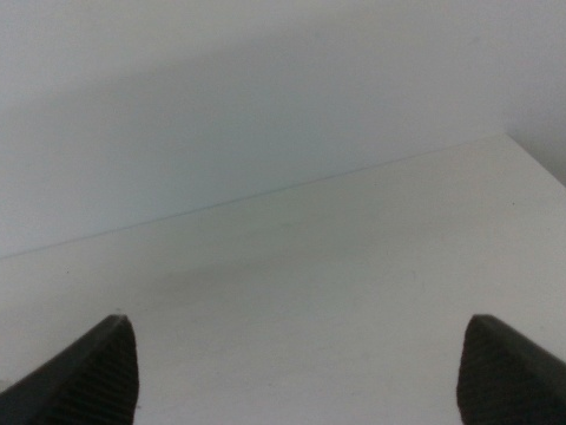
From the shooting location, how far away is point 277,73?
601 millimetres

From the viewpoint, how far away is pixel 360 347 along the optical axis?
14.87 inches

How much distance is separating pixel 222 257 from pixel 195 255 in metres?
0.038

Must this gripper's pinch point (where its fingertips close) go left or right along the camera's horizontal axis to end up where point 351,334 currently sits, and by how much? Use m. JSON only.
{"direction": "right", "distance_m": 0.048}

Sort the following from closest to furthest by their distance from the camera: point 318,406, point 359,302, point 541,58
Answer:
point 318,406, point 359,302, point 541,58

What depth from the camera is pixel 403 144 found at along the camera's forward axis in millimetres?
641

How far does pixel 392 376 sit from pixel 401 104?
0.361 m

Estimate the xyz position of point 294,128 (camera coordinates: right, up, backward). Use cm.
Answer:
(1.3, 10.0, -63.0)

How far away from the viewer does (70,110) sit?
61.5cm

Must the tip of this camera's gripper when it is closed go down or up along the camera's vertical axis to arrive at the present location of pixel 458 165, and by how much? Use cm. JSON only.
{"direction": "up", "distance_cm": 8.4}

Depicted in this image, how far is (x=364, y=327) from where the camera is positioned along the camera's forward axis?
1.300ft

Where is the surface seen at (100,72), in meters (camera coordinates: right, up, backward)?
(-0.206, 0.158, -0.596)

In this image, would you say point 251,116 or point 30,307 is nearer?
point 30,307

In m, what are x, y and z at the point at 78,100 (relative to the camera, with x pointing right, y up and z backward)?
(-0.237, 0.129, -0.611)

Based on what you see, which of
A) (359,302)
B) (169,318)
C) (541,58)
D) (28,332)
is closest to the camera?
(359,302)

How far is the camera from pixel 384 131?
0.634m

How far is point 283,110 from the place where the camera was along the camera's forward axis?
0.620 metres

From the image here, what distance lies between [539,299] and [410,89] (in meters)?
0.309

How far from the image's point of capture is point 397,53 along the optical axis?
592 mm

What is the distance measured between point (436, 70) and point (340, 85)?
107 mm

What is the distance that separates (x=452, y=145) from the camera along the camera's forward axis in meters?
0.644

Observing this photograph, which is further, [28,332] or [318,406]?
[28,332]

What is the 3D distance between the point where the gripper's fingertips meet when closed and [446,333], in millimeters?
278

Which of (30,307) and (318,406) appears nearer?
(318,406)

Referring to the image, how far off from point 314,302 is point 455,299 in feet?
0.359

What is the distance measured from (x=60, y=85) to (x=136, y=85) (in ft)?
0.284

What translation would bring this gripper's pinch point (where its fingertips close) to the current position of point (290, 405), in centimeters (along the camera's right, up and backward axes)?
(0.2, -9.2, -22.7)
